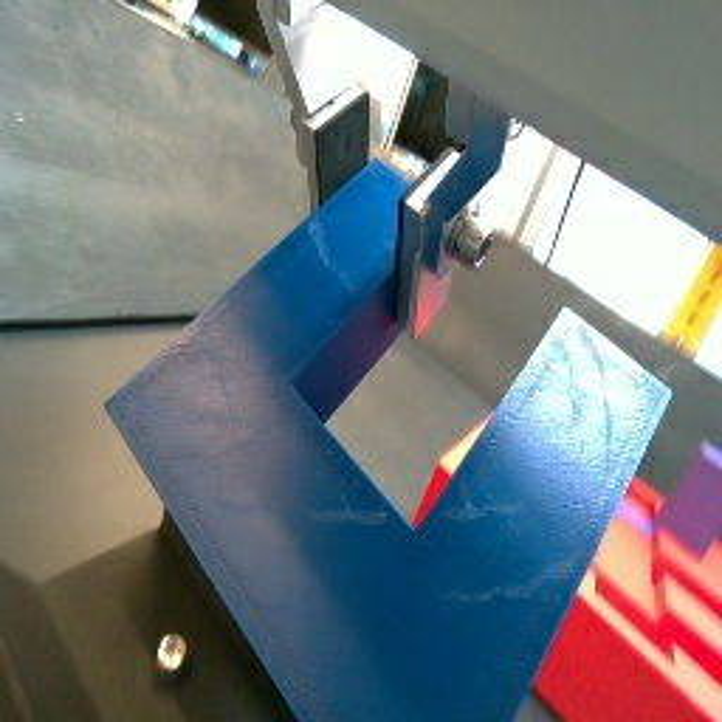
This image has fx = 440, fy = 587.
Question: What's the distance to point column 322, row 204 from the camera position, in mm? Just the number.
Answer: 138

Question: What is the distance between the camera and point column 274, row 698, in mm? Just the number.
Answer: 168

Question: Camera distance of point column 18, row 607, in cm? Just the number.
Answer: 15.1

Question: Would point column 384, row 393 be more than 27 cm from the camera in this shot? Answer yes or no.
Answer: yes

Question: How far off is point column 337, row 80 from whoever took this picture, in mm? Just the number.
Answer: 128

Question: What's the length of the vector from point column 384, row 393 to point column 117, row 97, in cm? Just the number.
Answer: 29.7

